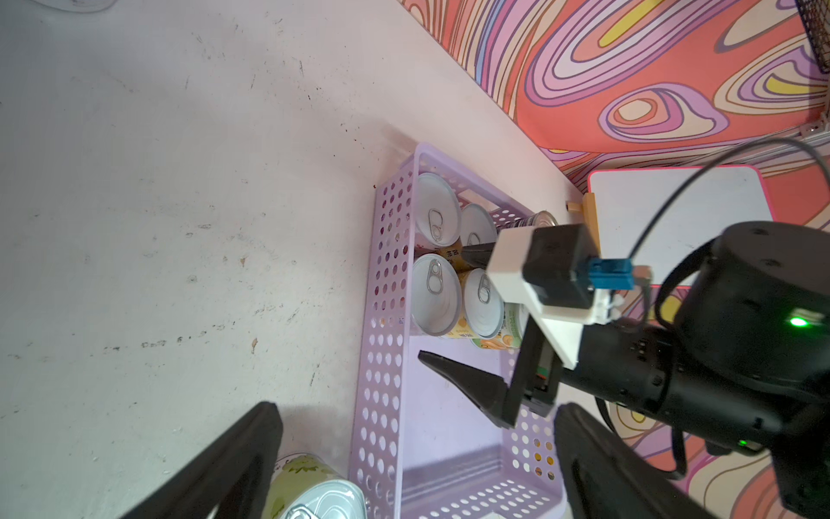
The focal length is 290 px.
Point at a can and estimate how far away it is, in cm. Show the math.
Location: (435, 294)
Edges: (435, 336), (437, 255)
Size in the image = sqrt((437 - 435)^2 + (336 - 255)^2) = 81 px
Actual size: about 7.5 cm
Depth = focal length * actual size / size in the image = 290 * 7.5 / 81 = 26.9 cm
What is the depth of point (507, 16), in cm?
47.5
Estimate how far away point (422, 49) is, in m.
0.45
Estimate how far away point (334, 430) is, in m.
0.26
